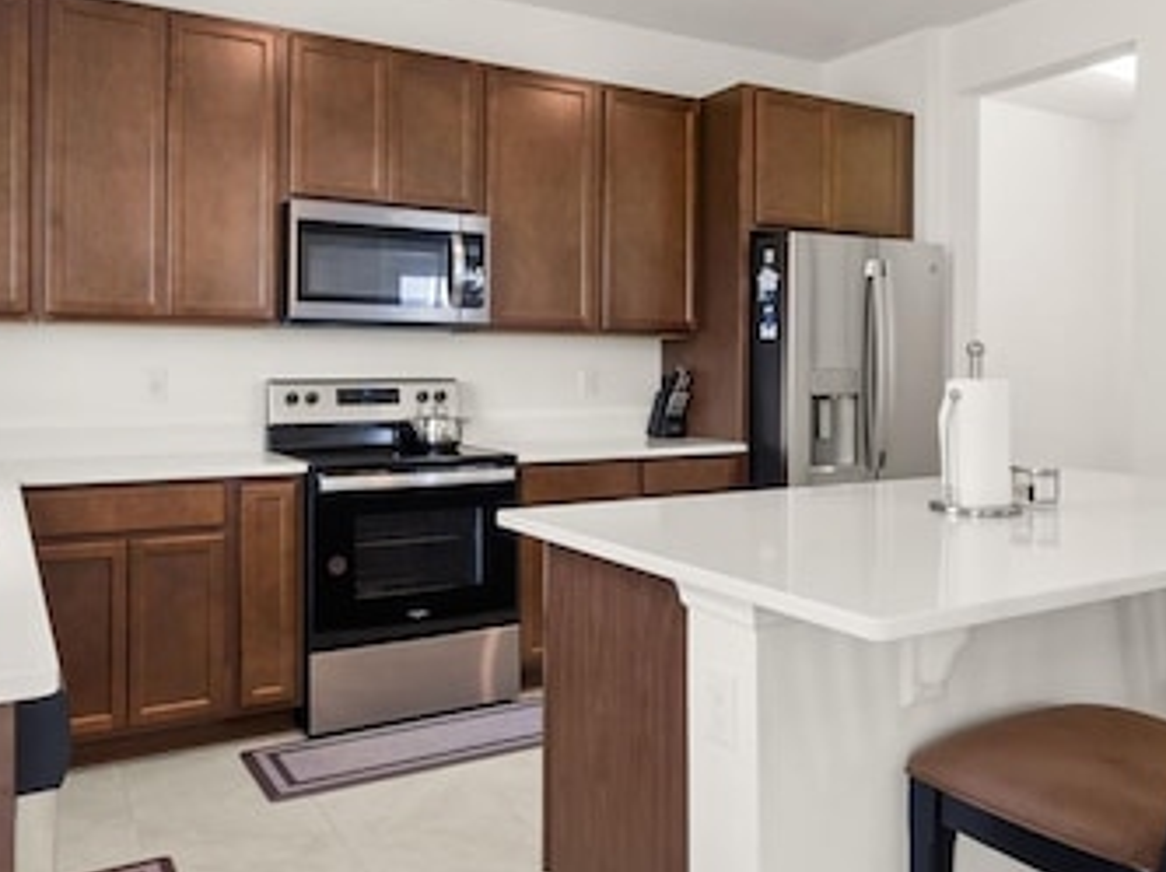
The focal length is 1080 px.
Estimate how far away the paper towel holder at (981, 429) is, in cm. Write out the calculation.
Endpoints: (977, 341), (976, 516)
True size: about 34.6 cm
Size in pixels = sqrt((977 - 976)^2 + (516 - 341)^2) = 175 px
Depth = focal length * true size / size in pixels = 1080 * 34.6 / 175 = 213.5 cm
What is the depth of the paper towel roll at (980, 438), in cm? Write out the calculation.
Endpoints: (974, 377), (977, 515)
True size: about 27.6 cm
Size in pixels = sqrt((977 - 974)^2 + (515 - 377)^2) = 138 px
Depth = focal length * true size / size in pixels = 1080 * 27.6 / 138 = 216.0 cm
